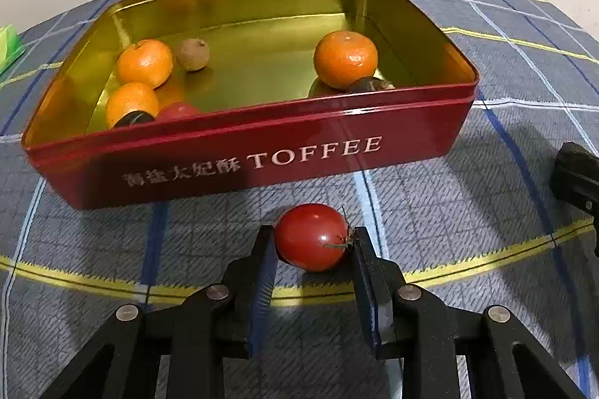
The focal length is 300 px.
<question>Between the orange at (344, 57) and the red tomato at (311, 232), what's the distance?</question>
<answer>about 11.1 centimetres</answer>
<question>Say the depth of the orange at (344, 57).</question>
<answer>about 17.4 centimetres</answer>
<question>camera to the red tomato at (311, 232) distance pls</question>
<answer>about 10.9 centimetres</answer>
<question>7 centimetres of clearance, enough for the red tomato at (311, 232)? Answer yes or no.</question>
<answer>yes</answer>
